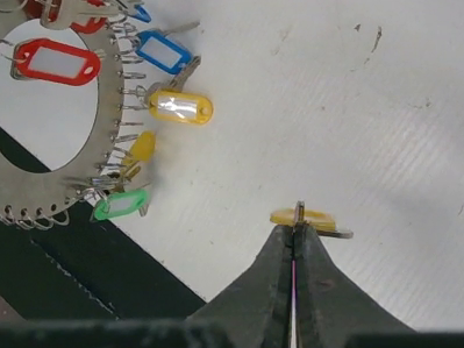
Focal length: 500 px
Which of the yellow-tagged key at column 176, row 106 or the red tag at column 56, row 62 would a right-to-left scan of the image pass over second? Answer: the red tag
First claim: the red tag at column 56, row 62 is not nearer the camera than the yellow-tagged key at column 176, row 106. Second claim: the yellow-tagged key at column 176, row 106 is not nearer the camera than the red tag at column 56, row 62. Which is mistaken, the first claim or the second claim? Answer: the first claim
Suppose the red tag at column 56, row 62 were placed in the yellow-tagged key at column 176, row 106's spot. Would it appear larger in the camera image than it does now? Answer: no
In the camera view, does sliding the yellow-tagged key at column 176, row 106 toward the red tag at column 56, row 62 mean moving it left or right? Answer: left
